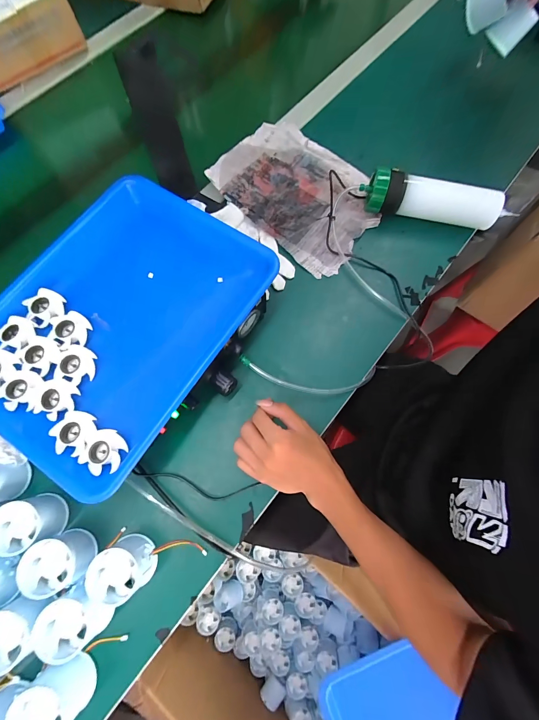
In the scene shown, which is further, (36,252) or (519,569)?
(36,252)

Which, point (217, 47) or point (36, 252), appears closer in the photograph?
point (36, 252)

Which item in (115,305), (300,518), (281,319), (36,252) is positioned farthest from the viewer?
(36,252)

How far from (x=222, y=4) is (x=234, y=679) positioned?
1.607 metres

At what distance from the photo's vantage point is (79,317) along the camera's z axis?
1.183 ft

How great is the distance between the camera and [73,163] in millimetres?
722

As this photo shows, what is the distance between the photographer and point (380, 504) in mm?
469

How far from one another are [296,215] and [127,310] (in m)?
0.301

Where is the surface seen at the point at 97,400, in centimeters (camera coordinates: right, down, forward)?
(-19.1, 4.5, 34.0)

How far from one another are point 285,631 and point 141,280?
2.770 feet

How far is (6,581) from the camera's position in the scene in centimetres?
32.4

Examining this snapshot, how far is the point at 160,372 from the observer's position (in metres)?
0.362

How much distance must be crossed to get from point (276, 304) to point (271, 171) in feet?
0.801

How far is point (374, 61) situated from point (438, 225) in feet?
1.285

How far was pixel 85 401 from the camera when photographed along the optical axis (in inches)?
13.30

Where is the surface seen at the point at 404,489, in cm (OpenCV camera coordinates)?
(20.3, 19.3, 45.9)

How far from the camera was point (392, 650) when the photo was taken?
540mm

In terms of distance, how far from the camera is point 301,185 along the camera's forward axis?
0.514 metres

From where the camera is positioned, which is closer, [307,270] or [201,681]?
[307,270]

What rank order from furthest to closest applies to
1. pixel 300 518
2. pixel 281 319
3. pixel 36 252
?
pixel 36 252
pixel 300 518
pixel 281 319

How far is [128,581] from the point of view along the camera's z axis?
0.322m

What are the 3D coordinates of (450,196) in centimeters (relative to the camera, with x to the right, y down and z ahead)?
(27.5, -24.8, 46.6)

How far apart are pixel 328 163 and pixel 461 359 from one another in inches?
24.72
